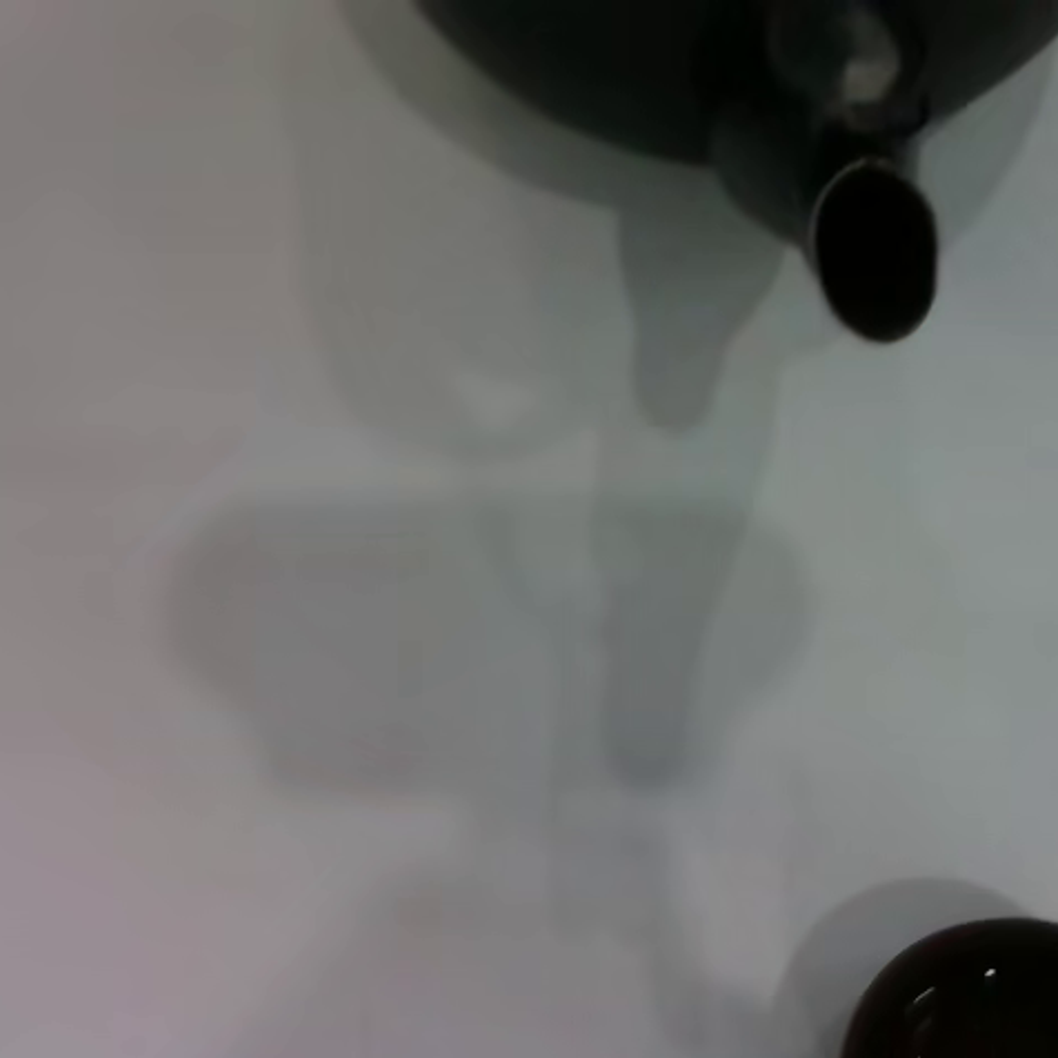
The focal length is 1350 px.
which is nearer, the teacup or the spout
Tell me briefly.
Comparing the teacup with the spout, the nearer to the camera is the spout.
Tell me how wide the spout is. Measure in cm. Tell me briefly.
The real-world width of the spout is close to 1.3 cm.
